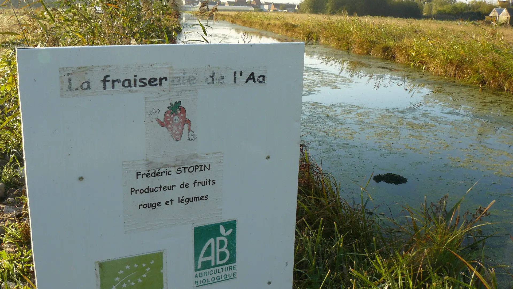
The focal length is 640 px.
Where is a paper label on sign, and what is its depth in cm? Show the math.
Pixel: (114, 79)
Endpoints: (61, 82), (170, 77)
Span in pixels = sqrt((170 - 61)^2 + (82 - 77)^2) = 109 px
Real span ≈ 22.0 cm
Depth = focal length * real span / span in pixels = 640 * 22.0 / 109 = 129.2 cm
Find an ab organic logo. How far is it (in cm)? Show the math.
Pixel: (215, 252)
Endpoints: (209, 284), (221, 222)
Span in pixels = sqrt((221 - 209)^2 + (284 - 222)^2) = 63 px
Real span ≈ 14.4 cm
Depth = focal length * real span / span in pixels = 640 * 14.4 / 63 = 146.3 cm
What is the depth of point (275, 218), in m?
1.507
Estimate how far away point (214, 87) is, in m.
1.375
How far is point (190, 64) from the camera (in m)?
1.344
